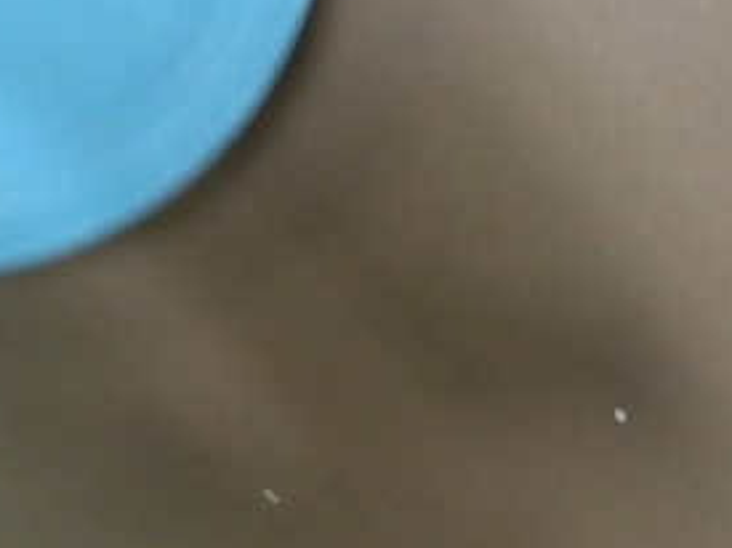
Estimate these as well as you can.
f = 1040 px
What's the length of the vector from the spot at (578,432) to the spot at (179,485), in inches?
4.2 in.

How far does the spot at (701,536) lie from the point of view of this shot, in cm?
27.8 cm.

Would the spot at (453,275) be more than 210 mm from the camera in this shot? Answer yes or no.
Yes.

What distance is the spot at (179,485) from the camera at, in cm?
29.2 cm.

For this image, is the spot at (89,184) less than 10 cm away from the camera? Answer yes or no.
No.

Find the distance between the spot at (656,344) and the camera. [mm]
264 mm.

